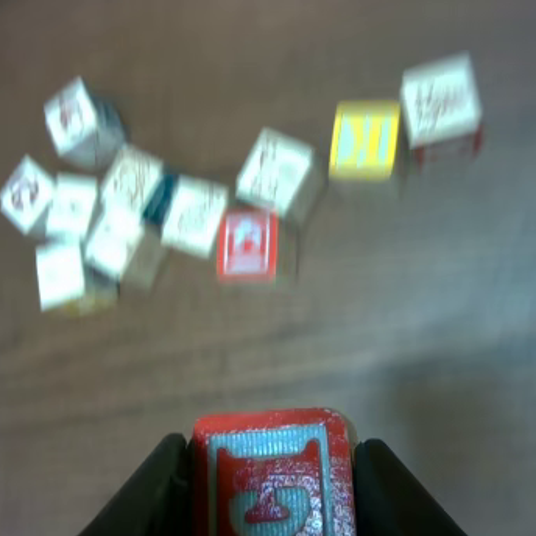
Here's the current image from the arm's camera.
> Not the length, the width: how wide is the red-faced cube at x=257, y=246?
Approximately 0.037 m.
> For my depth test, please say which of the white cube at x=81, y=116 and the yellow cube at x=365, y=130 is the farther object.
The white cube.
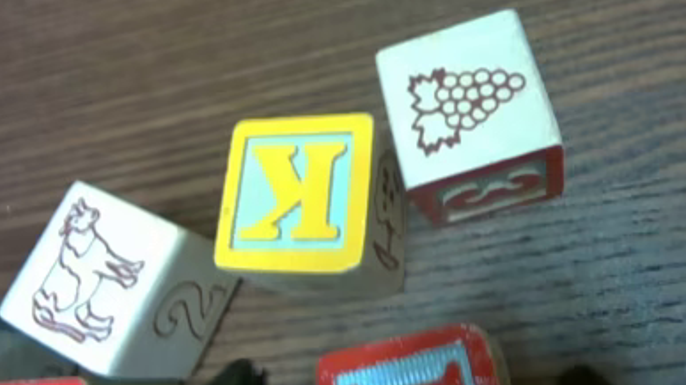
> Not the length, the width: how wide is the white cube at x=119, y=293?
Approximately 0.039 m.
